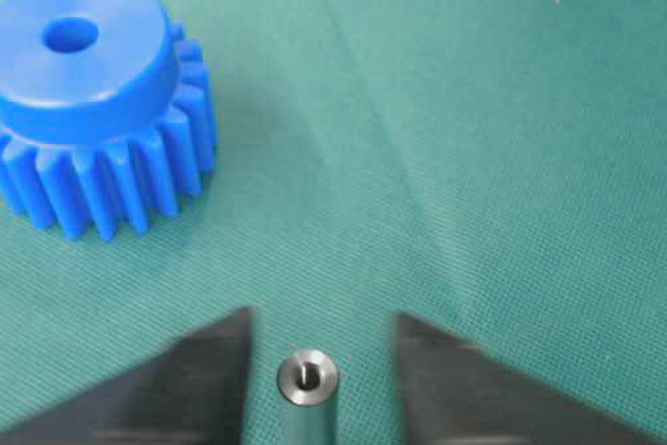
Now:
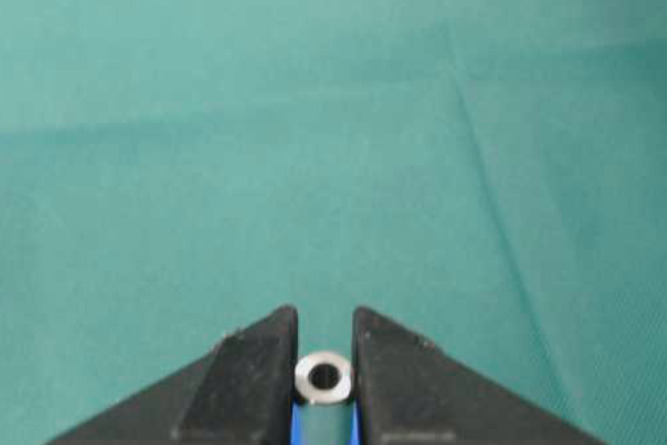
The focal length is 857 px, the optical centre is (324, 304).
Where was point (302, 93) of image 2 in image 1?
out of view
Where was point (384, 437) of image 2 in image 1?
on the gripper
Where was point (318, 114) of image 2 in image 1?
out of view
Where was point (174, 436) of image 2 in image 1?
on the gripper
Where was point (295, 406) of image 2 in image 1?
moved
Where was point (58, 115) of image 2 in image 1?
out of view
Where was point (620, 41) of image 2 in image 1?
out of view
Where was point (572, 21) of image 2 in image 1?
out of view
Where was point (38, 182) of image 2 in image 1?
out of view
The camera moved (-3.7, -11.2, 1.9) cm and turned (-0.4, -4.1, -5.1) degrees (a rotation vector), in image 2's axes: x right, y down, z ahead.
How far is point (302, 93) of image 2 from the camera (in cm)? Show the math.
In image 1: out of view, so can't triangulate
Depth by eye ≈ 32.3 cm
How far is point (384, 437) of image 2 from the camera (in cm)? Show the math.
In image 1: it moves with the camera, so can't triangulate
Depth by eye ≈ 10.2 cm
